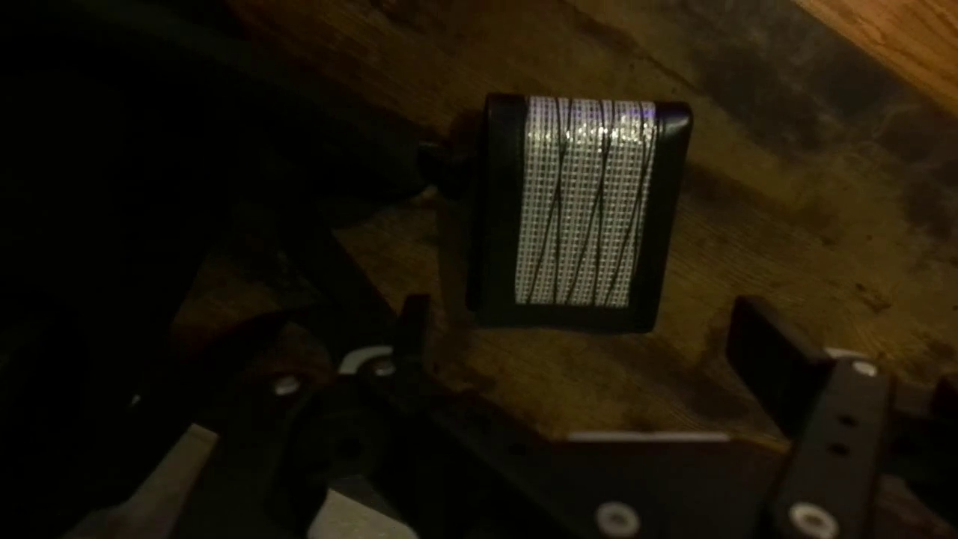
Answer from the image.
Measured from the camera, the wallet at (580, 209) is 248 mm away.
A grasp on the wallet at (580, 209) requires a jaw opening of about 92 mm.
